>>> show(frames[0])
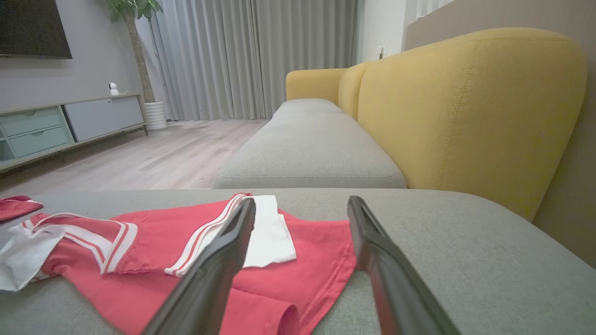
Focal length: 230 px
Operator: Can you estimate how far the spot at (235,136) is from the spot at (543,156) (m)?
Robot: 2.53
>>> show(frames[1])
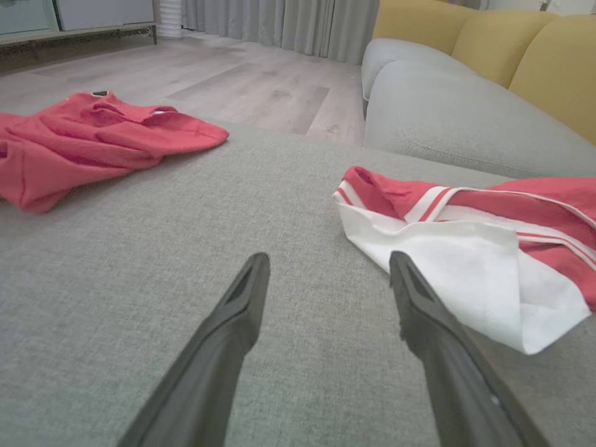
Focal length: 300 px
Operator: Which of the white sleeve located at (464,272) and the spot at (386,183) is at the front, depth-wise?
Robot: white sleeve located at (464,272)
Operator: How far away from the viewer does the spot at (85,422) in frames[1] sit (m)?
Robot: 0.12
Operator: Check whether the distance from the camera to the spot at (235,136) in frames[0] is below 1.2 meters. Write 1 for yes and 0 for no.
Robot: 0
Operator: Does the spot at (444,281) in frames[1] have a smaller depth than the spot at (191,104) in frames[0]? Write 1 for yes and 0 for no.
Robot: 1
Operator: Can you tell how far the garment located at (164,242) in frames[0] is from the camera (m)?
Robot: 0.27
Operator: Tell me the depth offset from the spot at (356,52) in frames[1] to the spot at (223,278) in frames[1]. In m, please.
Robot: -3.06
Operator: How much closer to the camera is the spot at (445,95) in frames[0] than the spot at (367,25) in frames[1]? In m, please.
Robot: 2.57
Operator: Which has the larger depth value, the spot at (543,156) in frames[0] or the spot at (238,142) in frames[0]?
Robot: spot at (238,142) in frames[0]
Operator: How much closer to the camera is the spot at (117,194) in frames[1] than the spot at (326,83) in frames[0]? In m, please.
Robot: 2.42
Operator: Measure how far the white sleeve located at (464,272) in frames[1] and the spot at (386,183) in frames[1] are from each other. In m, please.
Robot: 0.08
